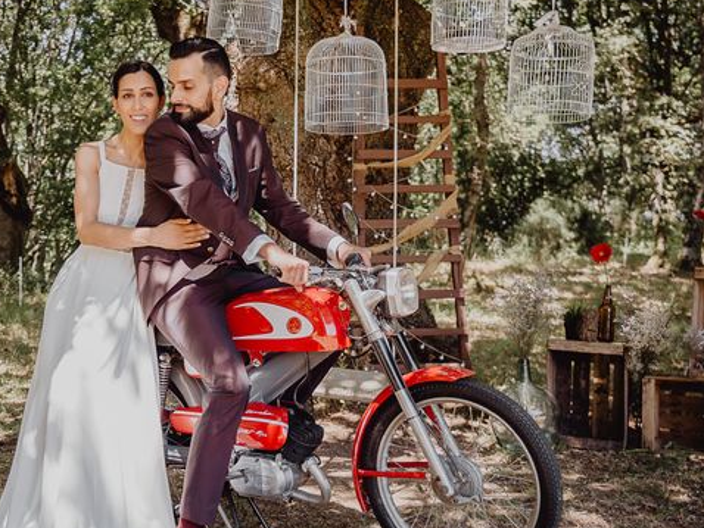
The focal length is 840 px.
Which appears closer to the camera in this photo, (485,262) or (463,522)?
(463,522)

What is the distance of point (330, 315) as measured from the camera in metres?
3.12

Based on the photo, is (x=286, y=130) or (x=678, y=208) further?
(x=678, y=208)

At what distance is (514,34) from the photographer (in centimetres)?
1495

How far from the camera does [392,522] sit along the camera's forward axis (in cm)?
324

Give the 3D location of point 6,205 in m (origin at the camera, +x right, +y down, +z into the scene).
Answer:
(-5.34, -0.91, 12.81)

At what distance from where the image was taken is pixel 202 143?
10.6ft

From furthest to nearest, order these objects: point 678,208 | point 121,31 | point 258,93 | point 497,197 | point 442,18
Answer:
point 497,197 → point 678,208 → point 121,31 → point 258,93 → point 442,18

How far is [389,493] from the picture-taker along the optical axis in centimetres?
326

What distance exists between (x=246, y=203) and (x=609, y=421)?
2833 mm

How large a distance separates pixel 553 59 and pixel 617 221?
1858 centimetres

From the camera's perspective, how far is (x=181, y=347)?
315cm

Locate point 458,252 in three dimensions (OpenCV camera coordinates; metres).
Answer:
(0.83, -0.09, 6.61)

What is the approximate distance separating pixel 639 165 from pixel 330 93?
13704 mm

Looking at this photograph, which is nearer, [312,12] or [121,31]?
[312,12]

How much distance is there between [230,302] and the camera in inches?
129

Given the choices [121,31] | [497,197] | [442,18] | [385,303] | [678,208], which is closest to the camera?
[385,303]

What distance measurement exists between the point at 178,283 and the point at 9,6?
14715mm

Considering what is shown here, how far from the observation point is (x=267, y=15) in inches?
201

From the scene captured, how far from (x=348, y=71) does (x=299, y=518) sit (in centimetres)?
271

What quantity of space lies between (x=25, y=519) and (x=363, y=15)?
449cm

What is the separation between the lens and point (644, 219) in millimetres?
21330

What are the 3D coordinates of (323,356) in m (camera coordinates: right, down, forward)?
(-0.11, 0.37, 3.31)
